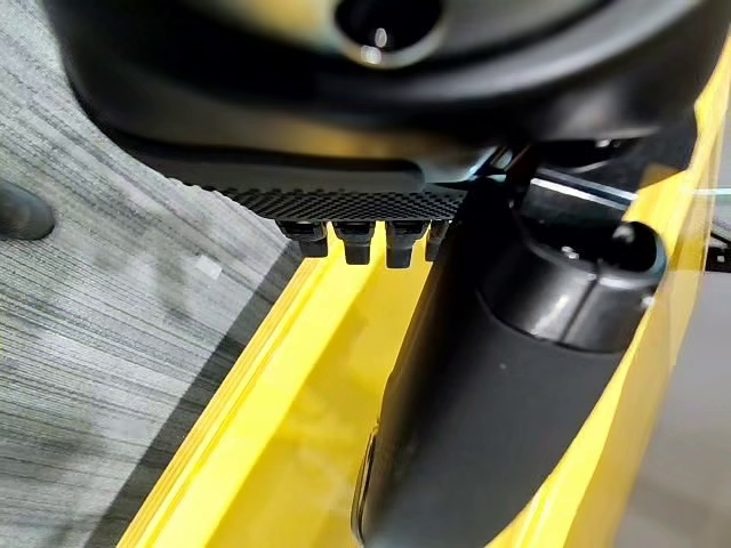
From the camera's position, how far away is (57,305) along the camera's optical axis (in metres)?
0.519

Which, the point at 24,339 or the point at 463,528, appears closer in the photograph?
the point at 463,528

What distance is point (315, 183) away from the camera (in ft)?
0.229

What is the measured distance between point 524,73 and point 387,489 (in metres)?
0.103

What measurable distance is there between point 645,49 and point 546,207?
25mm

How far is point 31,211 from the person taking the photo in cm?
46.8

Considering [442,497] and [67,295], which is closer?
[442,497]

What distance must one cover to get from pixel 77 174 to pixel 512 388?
0.665m

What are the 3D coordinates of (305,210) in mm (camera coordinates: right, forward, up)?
(-21, 95, 21)

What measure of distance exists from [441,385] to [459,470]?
28 mm

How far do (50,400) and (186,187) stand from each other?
0.395 metres

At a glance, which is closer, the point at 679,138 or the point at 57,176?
the point at 679,138

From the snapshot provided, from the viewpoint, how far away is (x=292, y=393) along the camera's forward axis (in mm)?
578

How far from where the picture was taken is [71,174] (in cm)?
49.7

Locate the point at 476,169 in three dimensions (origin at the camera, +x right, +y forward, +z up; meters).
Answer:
(0.018, 0.064, 0.022)

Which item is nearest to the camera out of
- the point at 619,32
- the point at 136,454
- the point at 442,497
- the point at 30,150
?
the point at 619,32

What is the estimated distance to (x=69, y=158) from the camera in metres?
0.492

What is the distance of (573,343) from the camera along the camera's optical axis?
0.204 feet

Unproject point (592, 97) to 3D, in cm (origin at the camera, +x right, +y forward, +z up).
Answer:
(2.9, 4.8, 2.7)

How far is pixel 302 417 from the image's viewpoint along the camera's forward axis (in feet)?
1.970

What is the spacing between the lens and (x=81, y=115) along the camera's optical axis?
0.491 metres

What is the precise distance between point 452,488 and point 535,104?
0.091 metres

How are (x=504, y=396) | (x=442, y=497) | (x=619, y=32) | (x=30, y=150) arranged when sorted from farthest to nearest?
1. (x=30, y=150)
2. (x=442, y=497)
3. (x=504, y=396)
4. (x=619, y=32)
